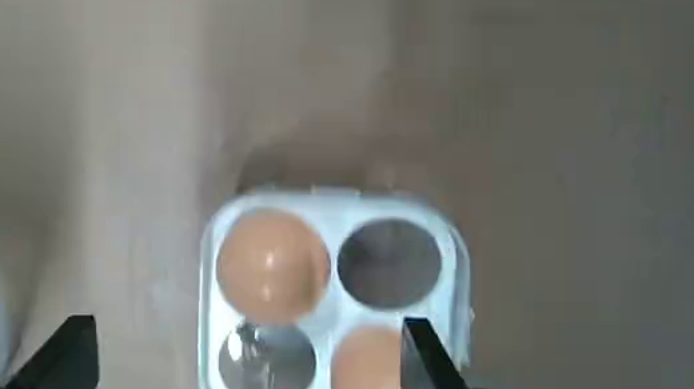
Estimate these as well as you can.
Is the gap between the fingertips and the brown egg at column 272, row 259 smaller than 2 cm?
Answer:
no
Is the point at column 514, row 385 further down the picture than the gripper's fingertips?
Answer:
yes
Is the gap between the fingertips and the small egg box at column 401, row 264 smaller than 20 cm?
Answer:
yes
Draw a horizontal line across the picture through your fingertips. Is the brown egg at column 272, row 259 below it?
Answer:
no
